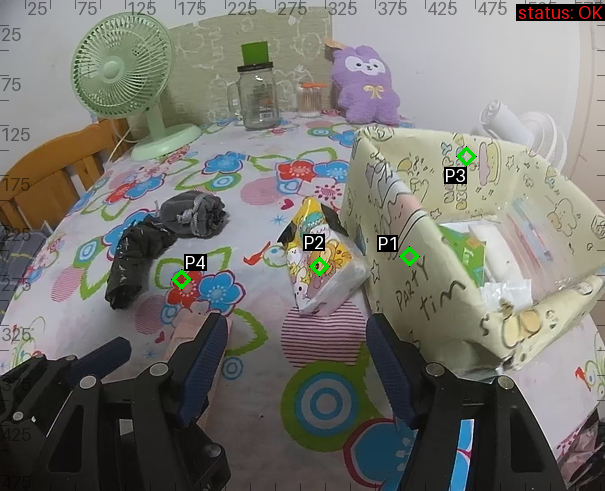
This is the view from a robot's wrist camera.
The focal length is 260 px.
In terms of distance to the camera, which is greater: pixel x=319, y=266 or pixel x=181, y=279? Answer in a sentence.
Pixel x=181, y=279, it's more distant.
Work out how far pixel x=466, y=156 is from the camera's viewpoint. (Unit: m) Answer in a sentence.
It's about 0.169 m away.
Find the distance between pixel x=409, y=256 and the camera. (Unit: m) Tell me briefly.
Somewhere near 0.093 m.
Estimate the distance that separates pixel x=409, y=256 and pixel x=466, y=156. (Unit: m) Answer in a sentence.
I'd say 0.141 m.
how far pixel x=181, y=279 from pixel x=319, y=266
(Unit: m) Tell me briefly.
About 0.124 m, straight-line.
